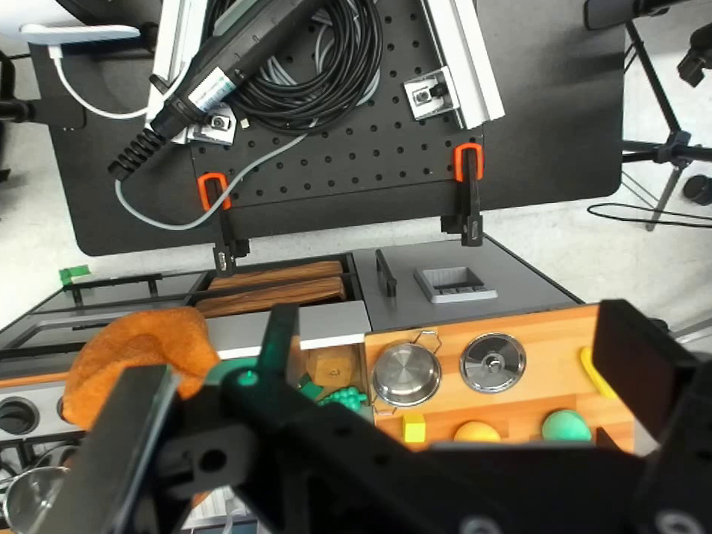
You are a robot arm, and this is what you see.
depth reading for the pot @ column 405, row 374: 792 millimetres
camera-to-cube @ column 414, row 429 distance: 802 millimetres
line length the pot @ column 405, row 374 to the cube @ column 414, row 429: 85 millimetres
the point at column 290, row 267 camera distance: 1292 millimetres
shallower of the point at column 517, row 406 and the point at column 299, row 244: The point at column 517, row 406
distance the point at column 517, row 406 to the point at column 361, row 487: 792 millimetres
